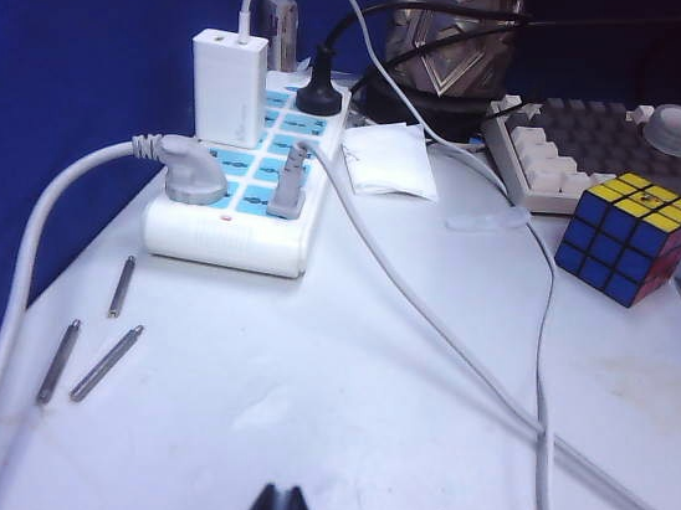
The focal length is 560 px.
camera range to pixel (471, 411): 27.5 cm
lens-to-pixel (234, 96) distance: 38.1 cm
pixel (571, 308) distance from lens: 35.1 cm
